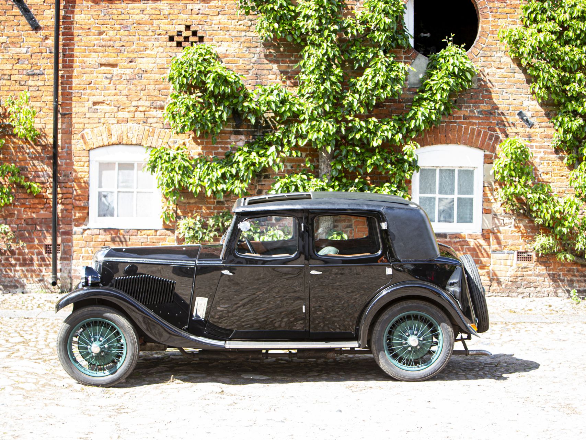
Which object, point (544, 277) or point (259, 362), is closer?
point (259, 362)

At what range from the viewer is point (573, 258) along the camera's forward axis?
898cm

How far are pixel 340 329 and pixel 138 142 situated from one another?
17.3ft

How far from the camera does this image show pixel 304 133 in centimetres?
857

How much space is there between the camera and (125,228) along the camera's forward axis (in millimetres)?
9037

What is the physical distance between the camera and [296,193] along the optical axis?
5602mm

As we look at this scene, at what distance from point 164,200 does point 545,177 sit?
6.09 metres

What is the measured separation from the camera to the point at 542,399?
471 cm

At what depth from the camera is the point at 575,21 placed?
8823 mm

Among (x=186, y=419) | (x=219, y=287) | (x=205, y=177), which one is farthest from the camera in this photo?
(x=205, y=177)

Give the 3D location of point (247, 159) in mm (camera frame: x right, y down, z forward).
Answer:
(-690, -917, 8679)

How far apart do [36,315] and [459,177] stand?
667 cm

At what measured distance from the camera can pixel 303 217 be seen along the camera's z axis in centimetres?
519

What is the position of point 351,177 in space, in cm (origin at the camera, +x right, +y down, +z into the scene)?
(93, -68, 910)

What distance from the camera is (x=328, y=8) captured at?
28.3ft

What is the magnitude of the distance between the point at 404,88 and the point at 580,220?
344 centimetres

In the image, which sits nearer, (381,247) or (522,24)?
(381,247)

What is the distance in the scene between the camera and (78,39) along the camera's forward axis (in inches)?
354

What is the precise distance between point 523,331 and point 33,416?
5.73m

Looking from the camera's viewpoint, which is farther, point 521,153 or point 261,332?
point 521,153

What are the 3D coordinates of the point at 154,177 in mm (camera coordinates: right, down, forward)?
(-2227, -680, 9136)

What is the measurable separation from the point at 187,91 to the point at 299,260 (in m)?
4.71

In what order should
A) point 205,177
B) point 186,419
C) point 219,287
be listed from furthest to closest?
point 205,177 → point 219,287 → point 186,419
